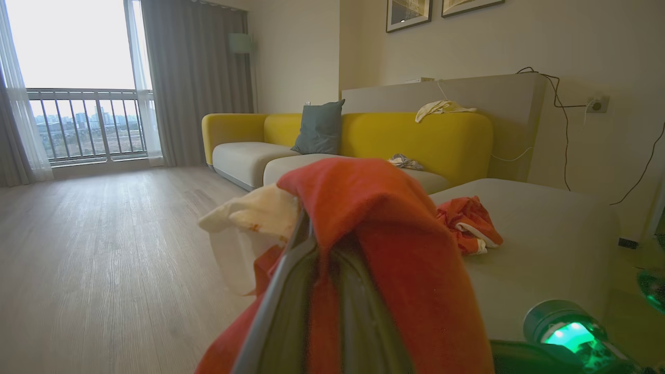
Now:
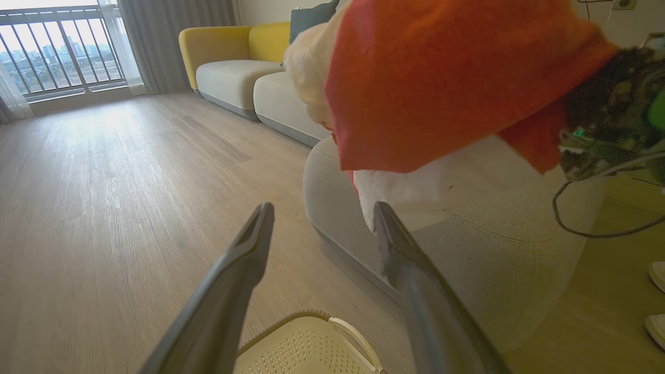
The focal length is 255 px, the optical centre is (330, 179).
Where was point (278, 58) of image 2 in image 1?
[289, 143]
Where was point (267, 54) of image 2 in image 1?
[279, 138]
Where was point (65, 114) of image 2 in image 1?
[83, 180]
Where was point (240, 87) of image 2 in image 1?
[252, 167]
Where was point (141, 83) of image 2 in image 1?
[160, 156]
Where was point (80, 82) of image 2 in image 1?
[104, 151]
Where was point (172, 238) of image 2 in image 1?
[167, 322]
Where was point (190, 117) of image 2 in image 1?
[201, 191]
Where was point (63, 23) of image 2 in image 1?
[101, 101]
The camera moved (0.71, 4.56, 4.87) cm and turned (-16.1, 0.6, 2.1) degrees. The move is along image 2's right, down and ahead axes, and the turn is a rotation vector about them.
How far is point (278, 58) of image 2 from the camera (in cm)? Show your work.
In image 1: (289, 143)
Lens distortion: small
With the camera's turn undone = (289, 143) rotated by (16.1, -0.6, -2.1) degrees = (280, 66)
Shift in y = 66 − 58 = 8 px, too small to triangulate
Depth ≈ 217.3 cm
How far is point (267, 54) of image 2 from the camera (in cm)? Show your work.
In image 1: (279, 138)
Lens distortion: small
With the camera's turn undone = (279, 138) rotated by (16.1, -0.6, -2.1) degrees = (268, 61)
Shift in y = 61 − 54 = 7 px, too small to triangulate
Depth ≈ 230.6 cm
